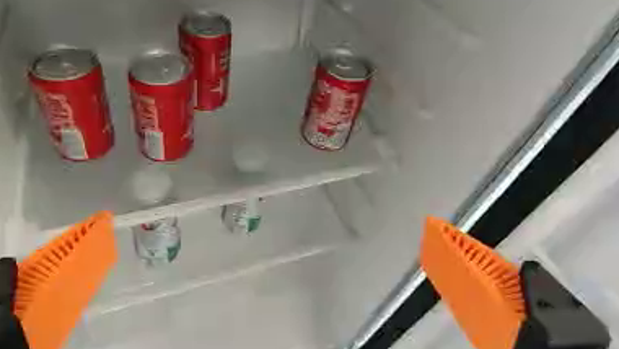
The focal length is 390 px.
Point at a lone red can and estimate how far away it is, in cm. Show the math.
Position in the image: (338, 100)
Edge pixels: (318, 149), (350, 52)
Size in pixels = √((350 − 318)² + (149 − 52)²) = 102 px
Actual size ≈ 11.1 cm
Depth = focal length × actual size / size in pixels = 390 × 11.1 / 102 = 42.4 cm
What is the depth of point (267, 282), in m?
0.693
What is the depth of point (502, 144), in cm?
32.1
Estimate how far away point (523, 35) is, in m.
0.288
